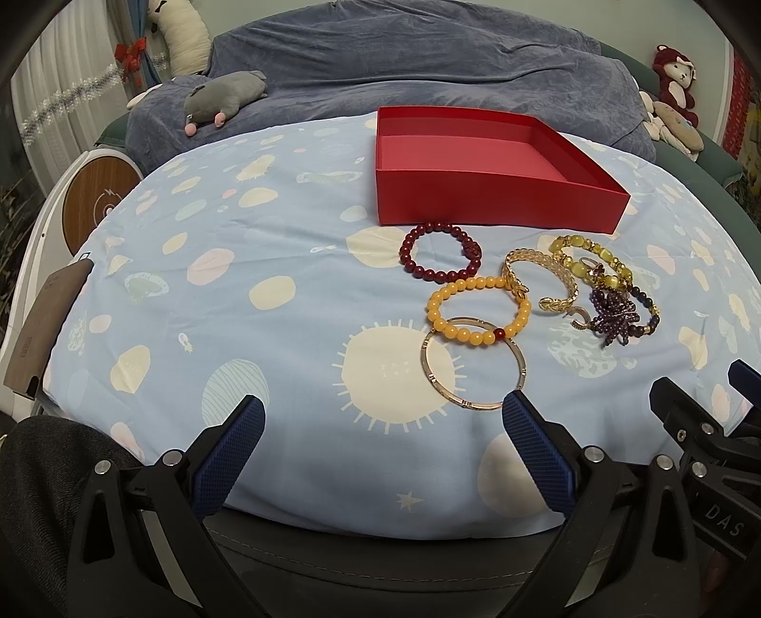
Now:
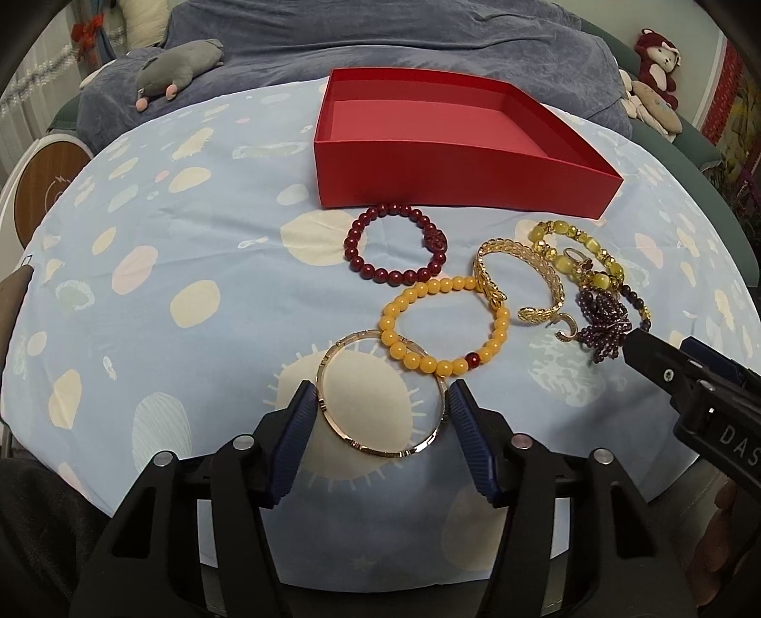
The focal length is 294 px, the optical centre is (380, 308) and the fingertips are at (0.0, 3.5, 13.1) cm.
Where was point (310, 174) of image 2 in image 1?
[368, 197]
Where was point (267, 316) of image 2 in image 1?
[337, 302]
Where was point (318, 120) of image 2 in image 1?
[375, 153]
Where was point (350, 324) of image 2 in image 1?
[406, 311]
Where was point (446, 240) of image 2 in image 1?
[480, 250]
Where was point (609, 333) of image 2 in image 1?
[617, 321]
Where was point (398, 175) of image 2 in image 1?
[442, 198]
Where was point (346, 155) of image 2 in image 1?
[400, 182]
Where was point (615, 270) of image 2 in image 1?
[624, 273]
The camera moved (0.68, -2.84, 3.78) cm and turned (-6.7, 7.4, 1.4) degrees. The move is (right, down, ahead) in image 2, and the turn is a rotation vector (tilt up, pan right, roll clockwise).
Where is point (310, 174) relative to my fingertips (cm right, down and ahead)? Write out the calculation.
In image 1: (368, 197)
Lens distortion: too large to triangulate
Estimated depth ~ 21.1 cm
Right of the camera ~ -5.6 cm
Down from the camera ~ -10.7 cm
Offset = (right, down, depth) - fingertips = (-5.6, -10.7, 21.1) - (0.0, 3.5, 13.1) = (-5.6, -14.2, 8.0) cm
Would closing now pinch that exact spot? no
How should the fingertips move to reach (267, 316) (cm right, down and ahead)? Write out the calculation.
In image 1: (337, 302)
Lens distortion: small
Corrected for the turn = (337, 302) rotated by (6.7, -7.4, -1.4) degrees = (296, 268)
Parallax in y = 268 - 316 = -48 px
Pixels from centre = 268 - 308 = -40 px
Depth = (focal length * move down - pixels from centre * move ahead) / parallax = (294 * (-2.84) - (-40) * 3.78) / (-48) = (-834.96 - (-151.2)) / (-48) = -683.76 / (-48) = 14.2 cm
Right of the camera ~ -5.8 cm
Down from the camera ~ 0.4 cm
Offset = (right, down, depth) - fingertips = (-5.8, 0.4, 14.2) - (0.0, 3.5, 13.1) = (-5.8, -3.1, 1.1) cm
Would closing now pinch that exact spot? no
